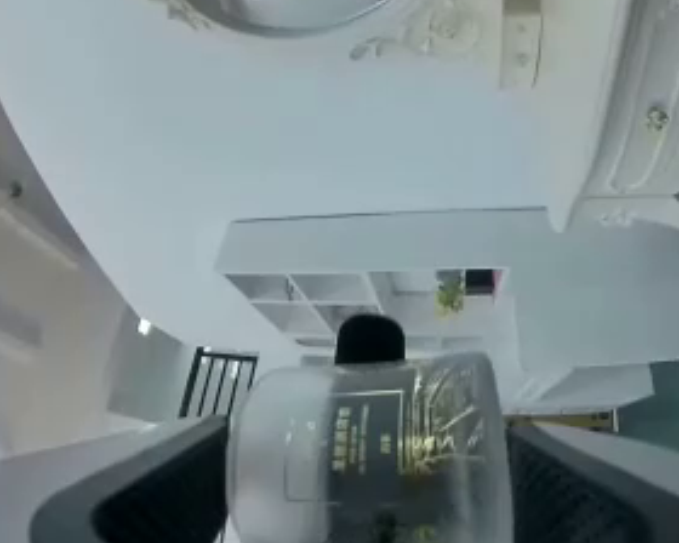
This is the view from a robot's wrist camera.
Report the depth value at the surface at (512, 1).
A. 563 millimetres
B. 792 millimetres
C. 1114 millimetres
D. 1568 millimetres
A. 563 millimetres
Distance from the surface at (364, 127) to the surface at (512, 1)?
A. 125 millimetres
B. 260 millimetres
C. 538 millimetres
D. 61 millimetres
C. 538 millimetres
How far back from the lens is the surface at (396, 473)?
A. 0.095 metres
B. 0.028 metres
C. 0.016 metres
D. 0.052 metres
A. 0.095 metres
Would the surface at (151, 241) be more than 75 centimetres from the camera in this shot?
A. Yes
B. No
A. Yes
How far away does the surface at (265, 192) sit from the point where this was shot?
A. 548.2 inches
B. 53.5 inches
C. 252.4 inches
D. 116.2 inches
B. 53.5 inches
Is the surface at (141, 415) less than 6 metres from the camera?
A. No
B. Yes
B. Yes
